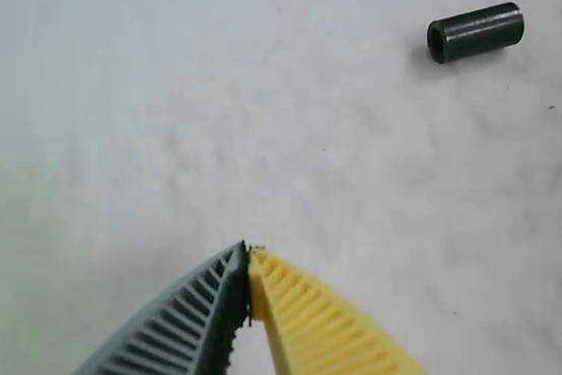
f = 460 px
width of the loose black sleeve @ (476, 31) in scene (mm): 18
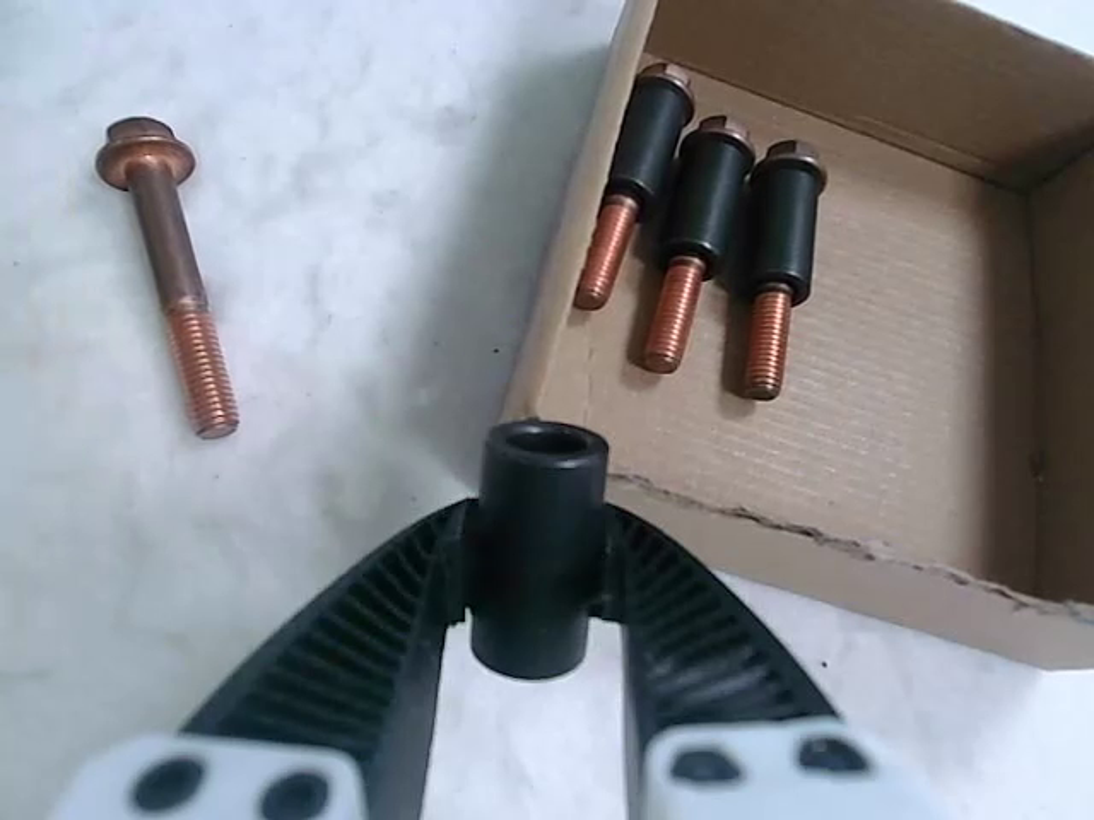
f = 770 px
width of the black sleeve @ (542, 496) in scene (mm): 21
